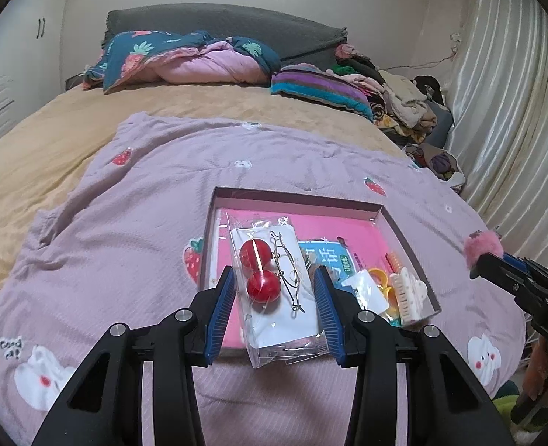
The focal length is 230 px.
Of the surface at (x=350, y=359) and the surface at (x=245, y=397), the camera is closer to the surface at (x=350, y=359).
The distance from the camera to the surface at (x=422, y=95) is 57.0 in.
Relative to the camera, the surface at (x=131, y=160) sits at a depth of 14.0 in.
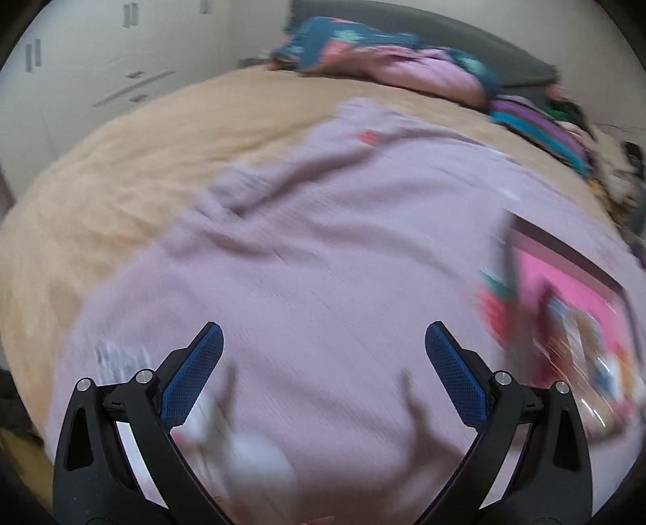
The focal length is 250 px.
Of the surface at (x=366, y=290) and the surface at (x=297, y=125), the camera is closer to the surface at (x=366, y=290).
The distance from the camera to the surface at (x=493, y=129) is 25.9 in.
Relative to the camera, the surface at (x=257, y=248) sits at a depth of 7.6 in.
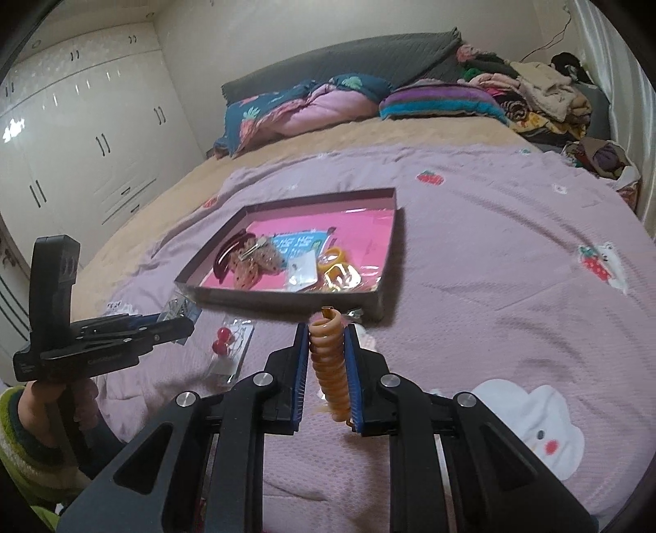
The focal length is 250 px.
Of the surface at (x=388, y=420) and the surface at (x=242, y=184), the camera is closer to the surface at (x=388, y=420).
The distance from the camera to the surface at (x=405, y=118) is 39.3 in.
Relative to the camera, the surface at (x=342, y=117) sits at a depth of 46.4 in.
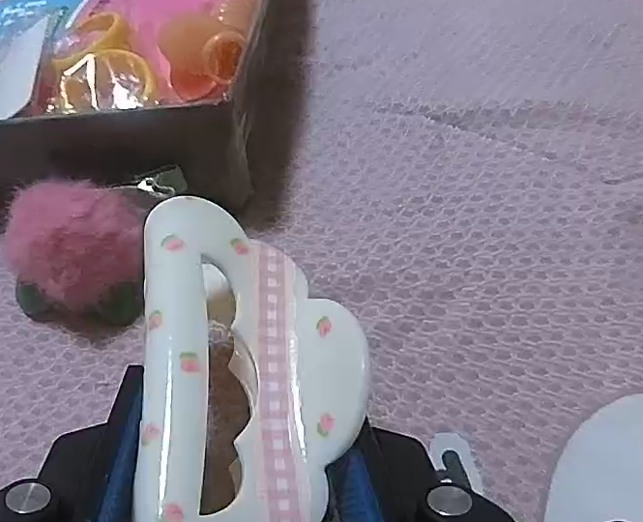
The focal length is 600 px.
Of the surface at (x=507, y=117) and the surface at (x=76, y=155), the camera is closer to the surface at (x=76, y=155).
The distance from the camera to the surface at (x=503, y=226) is 6.6 in.
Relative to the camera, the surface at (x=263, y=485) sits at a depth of 3.5 in.
